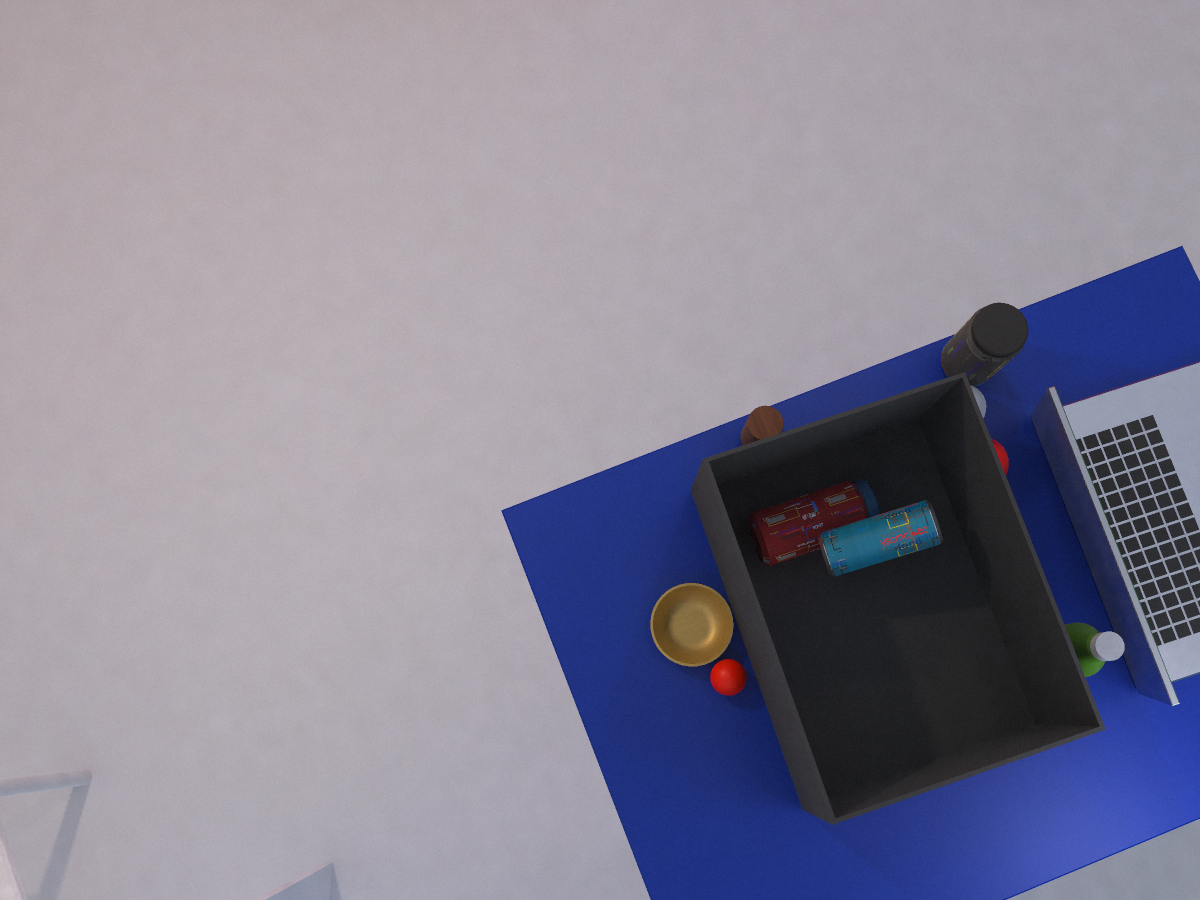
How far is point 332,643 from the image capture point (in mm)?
2536

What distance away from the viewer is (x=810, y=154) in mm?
2706

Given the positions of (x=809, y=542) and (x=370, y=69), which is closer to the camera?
(x=809, y=542)

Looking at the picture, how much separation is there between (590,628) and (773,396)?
41.40 inches

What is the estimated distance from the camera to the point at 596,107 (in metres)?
2.726

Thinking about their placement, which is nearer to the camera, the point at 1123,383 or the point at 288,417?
the point at 1123,383

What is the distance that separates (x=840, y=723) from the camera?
64.91 inches

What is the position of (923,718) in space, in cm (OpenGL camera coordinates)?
(38.4, -31.9, -164.9)

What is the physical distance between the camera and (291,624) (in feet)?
8.340

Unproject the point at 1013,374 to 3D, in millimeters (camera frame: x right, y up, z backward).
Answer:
(514, 94, -1729)

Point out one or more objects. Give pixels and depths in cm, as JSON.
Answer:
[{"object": "laptop", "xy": [1142, 511], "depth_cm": 168.4}, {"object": "jar", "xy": [808, 520], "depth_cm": 162.6}]

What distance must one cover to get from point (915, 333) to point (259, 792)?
1.476 metres

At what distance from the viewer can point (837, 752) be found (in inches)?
64.67

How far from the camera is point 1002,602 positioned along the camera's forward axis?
162.1cm

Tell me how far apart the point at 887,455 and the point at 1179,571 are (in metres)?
0.372

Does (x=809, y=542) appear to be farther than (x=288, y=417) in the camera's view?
No

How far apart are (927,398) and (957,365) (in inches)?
4.87

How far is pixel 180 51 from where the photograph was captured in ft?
9.025
